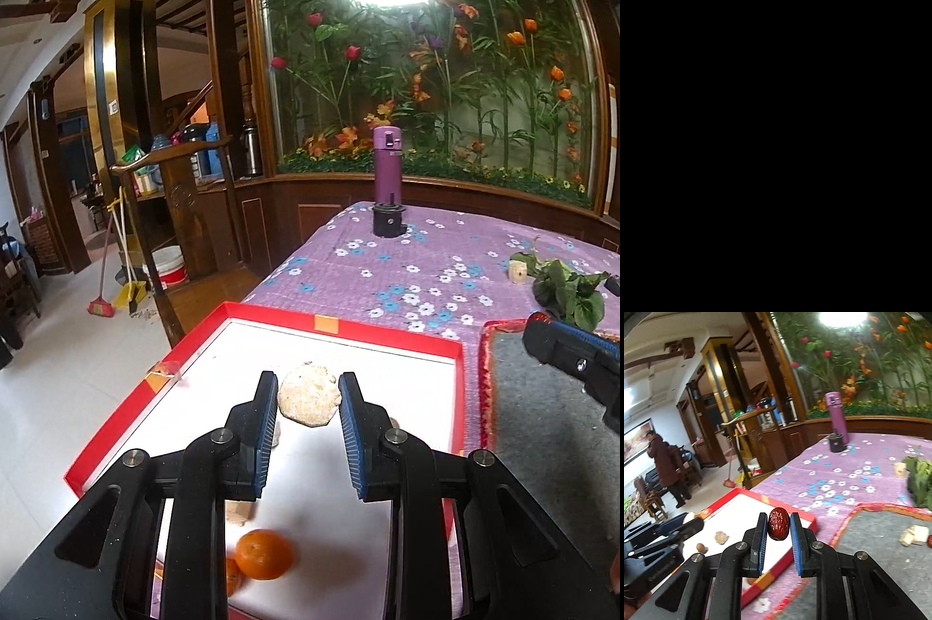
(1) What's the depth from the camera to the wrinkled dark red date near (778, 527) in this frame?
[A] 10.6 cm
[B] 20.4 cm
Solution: [A] 10.6 cm
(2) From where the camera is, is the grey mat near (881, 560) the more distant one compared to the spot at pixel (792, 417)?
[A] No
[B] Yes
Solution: [A] No
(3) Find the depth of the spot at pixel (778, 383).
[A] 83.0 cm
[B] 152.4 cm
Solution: [B] 152.4 cm
